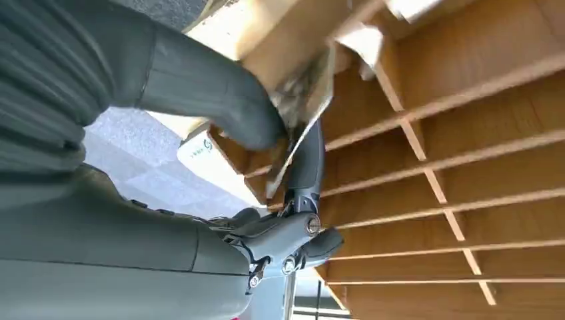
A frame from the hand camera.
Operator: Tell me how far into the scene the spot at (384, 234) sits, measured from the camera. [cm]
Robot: 17.8 cm.
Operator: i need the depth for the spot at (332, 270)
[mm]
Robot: 216 mm.
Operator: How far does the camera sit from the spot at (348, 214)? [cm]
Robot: 17.1 cm.
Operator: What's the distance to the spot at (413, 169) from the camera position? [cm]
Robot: 13.4 cm.
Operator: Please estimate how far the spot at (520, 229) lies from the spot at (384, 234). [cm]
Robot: 6.7 cm.
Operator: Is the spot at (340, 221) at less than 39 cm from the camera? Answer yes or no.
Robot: Yes.
